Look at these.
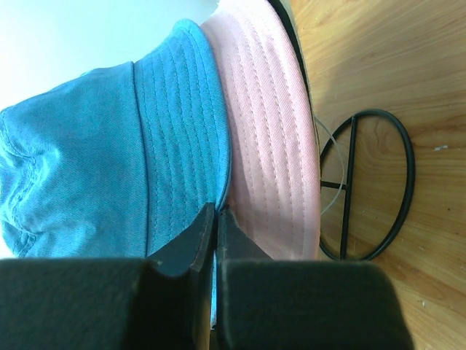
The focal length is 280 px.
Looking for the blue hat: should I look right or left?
left
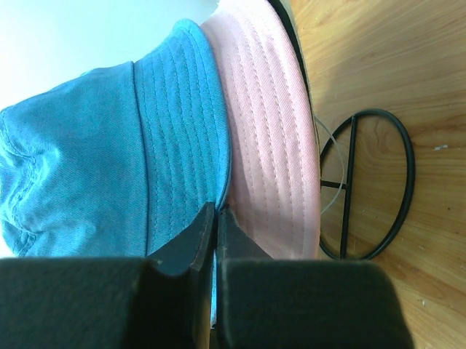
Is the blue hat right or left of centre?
left
